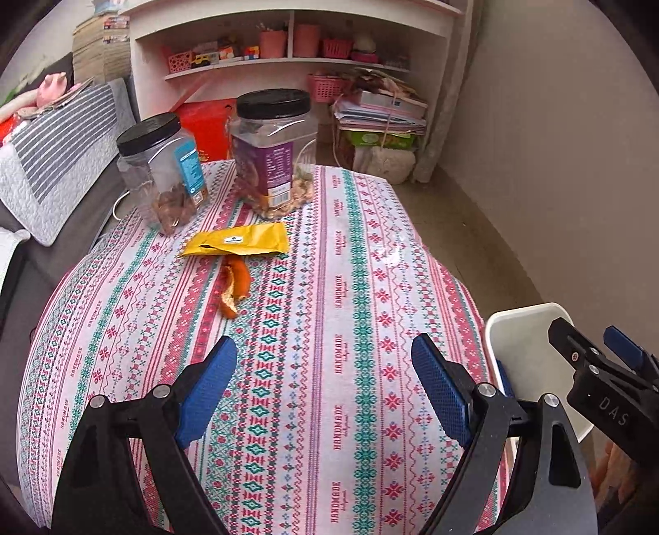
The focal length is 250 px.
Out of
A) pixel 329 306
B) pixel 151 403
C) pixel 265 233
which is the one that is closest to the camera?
pixel 151 403

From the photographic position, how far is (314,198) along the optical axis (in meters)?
0.384

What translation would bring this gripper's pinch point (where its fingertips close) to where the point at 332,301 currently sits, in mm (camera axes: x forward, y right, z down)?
(140, 9, -4)

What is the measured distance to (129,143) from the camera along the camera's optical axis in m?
0.203

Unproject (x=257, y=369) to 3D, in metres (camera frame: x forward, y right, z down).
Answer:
(0.218, -0.062, 0.090)

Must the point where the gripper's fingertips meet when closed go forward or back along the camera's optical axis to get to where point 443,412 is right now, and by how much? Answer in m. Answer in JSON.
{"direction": "back", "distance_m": 0.058}

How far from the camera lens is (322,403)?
0.200 metres

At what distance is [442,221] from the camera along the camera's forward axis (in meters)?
0.811

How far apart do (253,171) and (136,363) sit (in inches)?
10.49

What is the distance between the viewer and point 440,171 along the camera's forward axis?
89.9 centimetres

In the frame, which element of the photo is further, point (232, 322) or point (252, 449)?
point (232, 322)

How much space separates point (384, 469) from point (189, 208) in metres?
0.393

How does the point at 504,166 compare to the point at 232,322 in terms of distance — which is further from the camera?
the point at 504,166

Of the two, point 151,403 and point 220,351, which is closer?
point 151,403

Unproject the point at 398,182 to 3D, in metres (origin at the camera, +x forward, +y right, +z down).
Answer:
(0.909, 0.284, -0.347)

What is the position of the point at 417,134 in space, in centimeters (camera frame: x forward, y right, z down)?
(76.8, 33.1, -49.4)

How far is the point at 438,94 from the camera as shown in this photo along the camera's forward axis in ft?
2.114

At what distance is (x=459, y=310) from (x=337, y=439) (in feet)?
0.657

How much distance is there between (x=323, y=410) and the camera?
7.75 inches

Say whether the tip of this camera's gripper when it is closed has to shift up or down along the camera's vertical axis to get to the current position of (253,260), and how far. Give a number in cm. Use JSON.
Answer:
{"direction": "up", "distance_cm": 4.9}

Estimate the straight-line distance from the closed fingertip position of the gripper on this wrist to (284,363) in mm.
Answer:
112

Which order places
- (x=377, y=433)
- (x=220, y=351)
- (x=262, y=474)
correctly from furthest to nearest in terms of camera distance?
(x=377, y=433), (x=262, y=474), (x=220, y=351)

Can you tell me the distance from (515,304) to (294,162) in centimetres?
72.3

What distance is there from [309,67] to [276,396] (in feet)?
3.914

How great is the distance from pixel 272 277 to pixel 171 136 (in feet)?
0.726

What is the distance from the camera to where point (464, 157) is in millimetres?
763

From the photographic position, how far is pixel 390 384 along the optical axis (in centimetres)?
21.3
